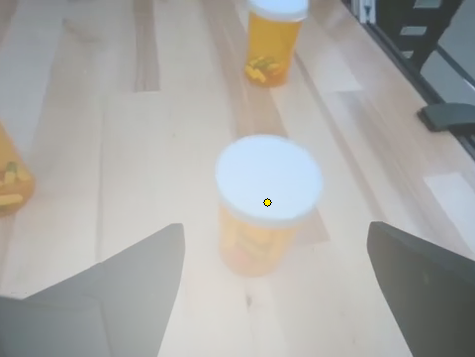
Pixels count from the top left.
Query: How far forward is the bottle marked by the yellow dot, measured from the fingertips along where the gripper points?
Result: 2.1 cm
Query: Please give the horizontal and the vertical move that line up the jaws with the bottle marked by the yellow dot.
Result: 0.4 cm to the left / 0.4 cm up
